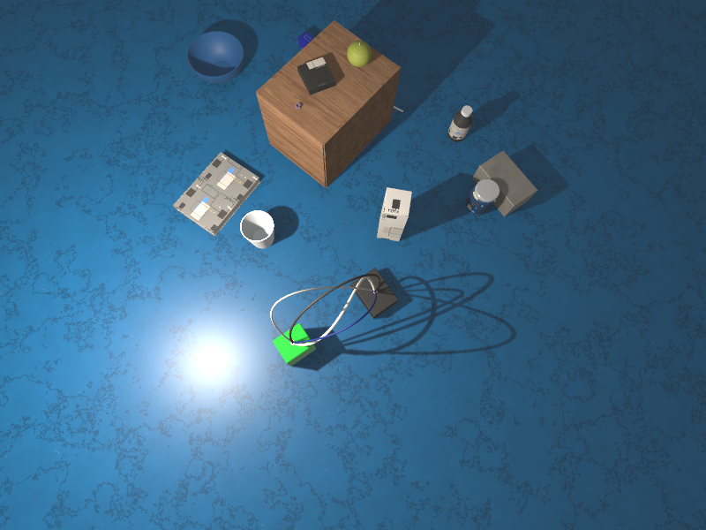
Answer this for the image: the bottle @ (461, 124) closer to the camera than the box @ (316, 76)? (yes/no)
No

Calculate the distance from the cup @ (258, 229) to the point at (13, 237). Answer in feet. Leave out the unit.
2.3

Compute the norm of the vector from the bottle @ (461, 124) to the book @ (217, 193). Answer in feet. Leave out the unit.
2.5

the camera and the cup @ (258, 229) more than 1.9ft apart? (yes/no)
Yes

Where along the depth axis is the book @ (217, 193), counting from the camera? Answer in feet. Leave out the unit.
4.3

